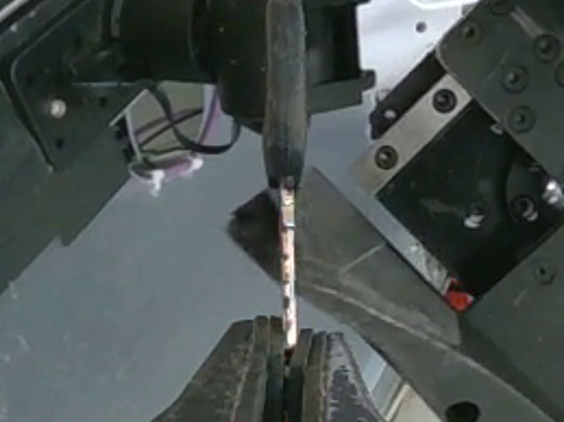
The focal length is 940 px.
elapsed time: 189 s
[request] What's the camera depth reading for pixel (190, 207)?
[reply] ~638mm
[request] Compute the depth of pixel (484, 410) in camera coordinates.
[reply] ~199mm
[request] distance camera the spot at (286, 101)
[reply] ~132mm
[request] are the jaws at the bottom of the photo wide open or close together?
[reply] they're close together, with barely any gap between them.
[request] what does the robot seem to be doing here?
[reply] handling a thin strip-like piece
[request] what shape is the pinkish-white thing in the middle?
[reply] it's long, thin and straight, like a narrow strip.
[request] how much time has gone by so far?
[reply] 189 seconds have gone by.
